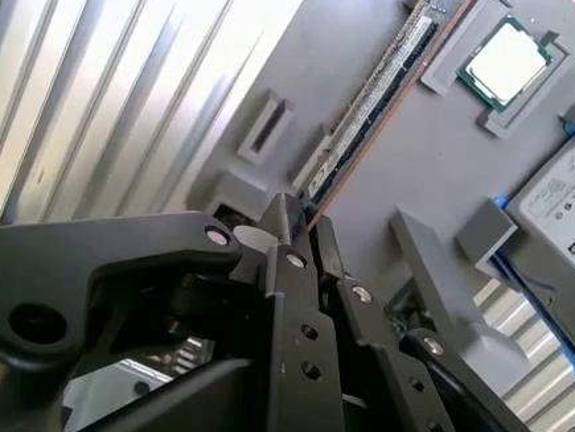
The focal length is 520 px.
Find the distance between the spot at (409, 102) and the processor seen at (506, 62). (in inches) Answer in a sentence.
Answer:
The distance separating the spot at (409, 102) and the processor seen at (506, 62) is roughly 2.1 in.
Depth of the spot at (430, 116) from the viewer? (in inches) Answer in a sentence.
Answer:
The camera is separated from the spot at (430, 116) by 12.1 in.
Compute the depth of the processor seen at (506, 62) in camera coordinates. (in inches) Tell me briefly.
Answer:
The processor seen at (506, 62) sits 11.2 in from the camera.
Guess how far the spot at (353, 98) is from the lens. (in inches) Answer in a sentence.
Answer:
The range from the camera to the spot at (353, 98) is 11.8 in.
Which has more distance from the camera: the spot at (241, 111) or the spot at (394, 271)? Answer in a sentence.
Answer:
Looking at the spot at (394, 271) and the spot at (241, 111), the one further back is the spot at (394, 271).
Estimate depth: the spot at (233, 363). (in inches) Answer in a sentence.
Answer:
The camera is separated from the spot at (233, 363) by 3.4 in.
